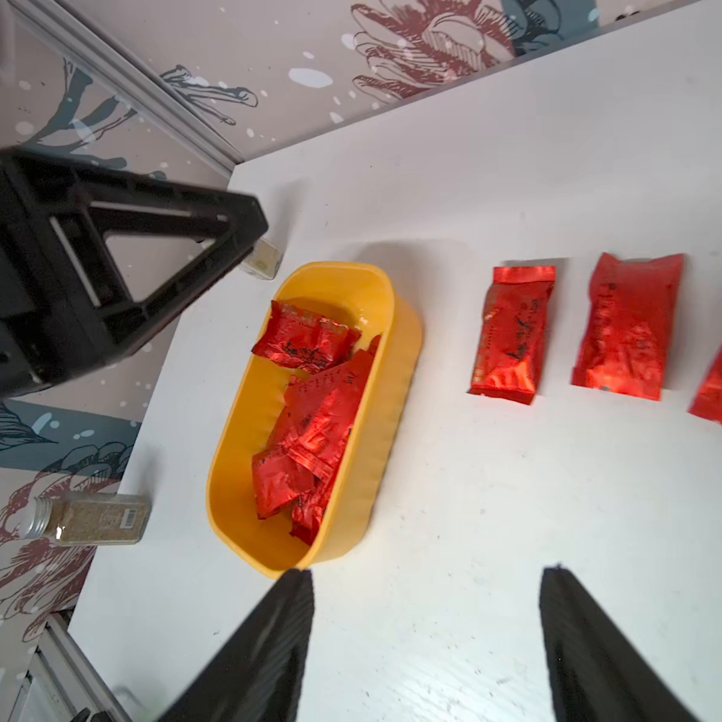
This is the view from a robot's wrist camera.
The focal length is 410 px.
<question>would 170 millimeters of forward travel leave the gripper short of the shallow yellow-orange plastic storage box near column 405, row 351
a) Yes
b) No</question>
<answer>a</answer>
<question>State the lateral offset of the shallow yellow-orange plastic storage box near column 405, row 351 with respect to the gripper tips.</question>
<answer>16 millimeters to the left</answer>
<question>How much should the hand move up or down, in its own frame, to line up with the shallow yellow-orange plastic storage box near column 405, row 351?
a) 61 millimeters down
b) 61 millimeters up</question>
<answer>a</answer>
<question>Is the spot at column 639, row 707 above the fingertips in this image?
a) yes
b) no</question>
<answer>b</answer>
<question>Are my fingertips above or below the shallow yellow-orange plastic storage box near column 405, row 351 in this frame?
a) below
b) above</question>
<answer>a</answer>
